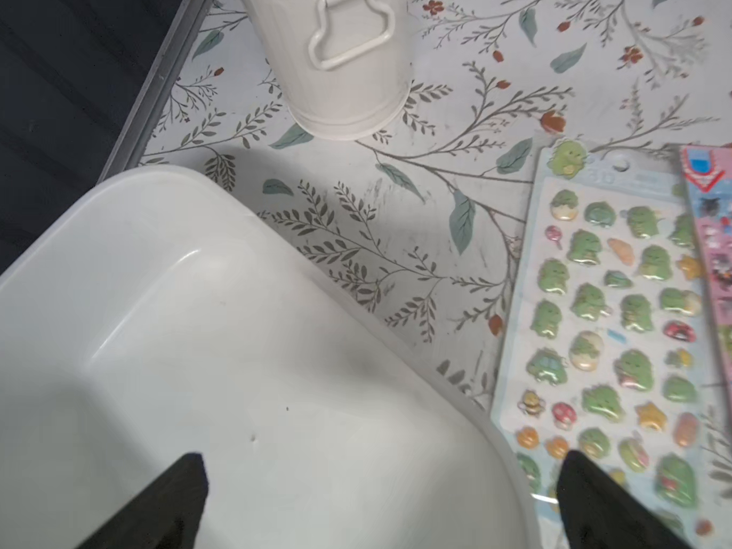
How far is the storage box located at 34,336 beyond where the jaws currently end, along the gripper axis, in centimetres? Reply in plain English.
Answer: In the gripper's forward direction, the gap from the tips to the storage box located at 34,336 measures 9.0 centimetres.
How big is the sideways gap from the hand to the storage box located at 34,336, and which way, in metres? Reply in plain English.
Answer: To line the gripper up with the storage box located at 34,336, it needs to move 0.181 metres left.
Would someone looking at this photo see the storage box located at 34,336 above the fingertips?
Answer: Yes.
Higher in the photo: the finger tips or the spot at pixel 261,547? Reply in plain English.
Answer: The finger tips are higher in the photo.
